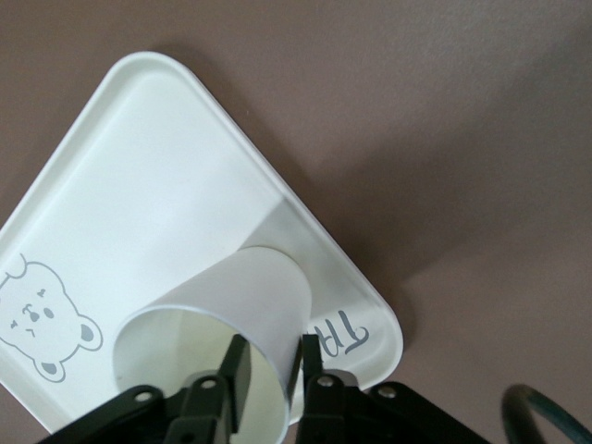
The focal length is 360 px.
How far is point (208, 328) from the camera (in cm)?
18.4
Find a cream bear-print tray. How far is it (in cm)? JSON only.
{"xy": [154, 187], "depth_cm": 20.8}
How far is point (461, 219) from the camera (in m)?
0.175
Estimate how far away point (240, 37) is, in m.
0.174
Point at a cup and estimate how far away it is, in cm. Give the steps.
Position in the image: (253, 295)
Edge pixels: (126, 320), (295, 354)
Apparent span = √((295 - 126)² + (354 - 320)²) = 172 px
Physical span ≈ 6.5 cm
Depth = focal length · physical span / apparent span = 360 · 6.5 / 172 = 13.6 cm
